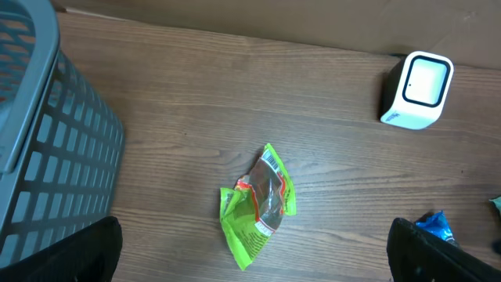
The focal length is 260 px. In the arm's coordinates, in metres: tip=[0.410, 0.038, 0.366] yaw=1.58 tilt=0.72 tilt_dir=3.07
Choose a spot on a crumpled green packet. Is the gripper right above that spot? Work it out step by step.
Crumpled green packet: at (258, 201)
Where the gripper would land: (235, 215)
Offset right in the picture ≈ 0.036 m
Offset up in the picture ≈ 0.022 m
Picture right, in the arm's axes = (cos(yaw), sin(yaw)) = (cos(1.58), sin(1.58)) = (-0.009, 1.000)
Picture up, in the arm's axes = (-sin(yaw), cos(yaw)) = (-1.000, -0.009)
Move = offset right × picture right + offset up × picture up = 0.036 × (-0.009, 1.000) + 0.022 × (-1.000, -0.009) = (-0.022, 0.036) m
Target = tip + move = (0.410, 0.038) + (-0.022, 0.036) = (0.388, 0.074) m
Length of the move = √((-0.022)² + 0.036²) = 0.042 m
Lined up (within 0.02 m)? 0.042 ≥ 0.02, so no
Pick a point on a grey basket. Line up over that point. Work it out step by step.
Grey basket: at (47, 157)
Where the gripper would land: (235, 215)
Offset right in the picture ≈ -0.194 m
Offset up in the picture ≈ 0.057 m
Picture right, in the arm's axes = (cos(yaw), sin(yaw)) = (cos(1.58), sin(1.58)) = (-0.009, 1.000)
Picture up, in the arm's axes = (-sin(yaw), cos(yaw)) = (-1.000, -0.009)
Move = offset right × picture right + offset up × picture up = -0.194 × (-0.009, 1.000) + 0.057 × (-1.000, -0.009) = (-0.055, -0.195) m
Target = tip + move = (0.410, 0.038) + (-0.055, -0.195) = (0.355, -0.157) m
Length of the move = √((-0.055)² + (-0.195)²) = 0.203 m
Lined up before moving (within 0.02 m)? 0.203 ≥ 0.02, so no
